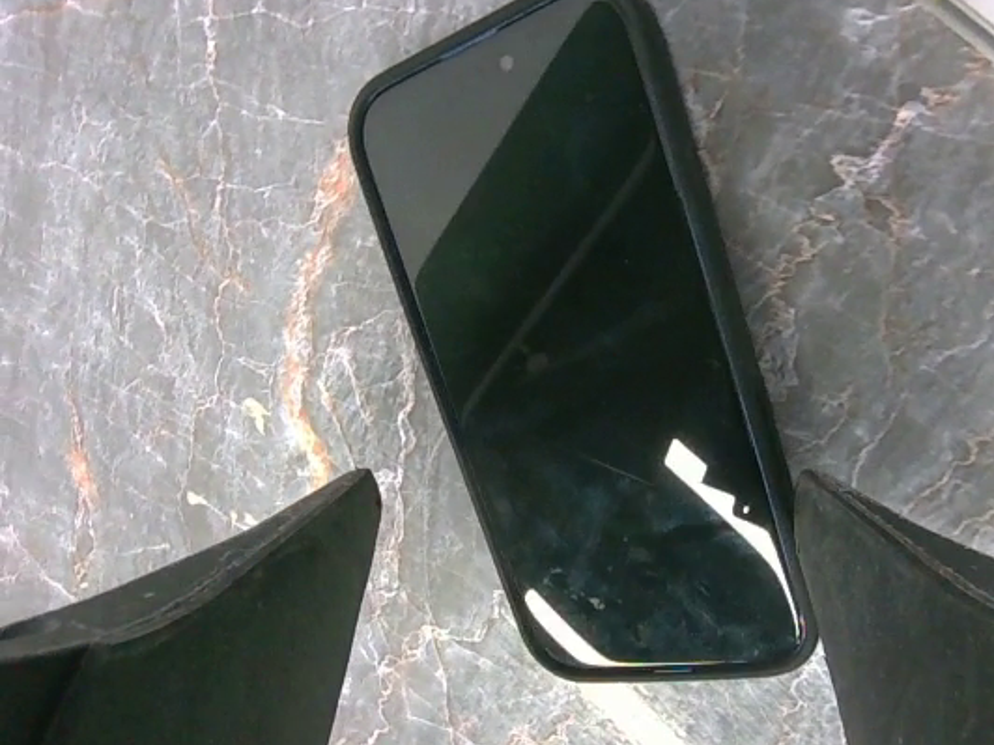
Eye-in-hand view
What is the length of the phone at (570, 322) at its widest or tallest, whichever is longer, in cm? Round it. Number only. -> 15
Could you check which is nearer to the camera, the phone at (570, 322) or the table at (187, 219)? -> phone
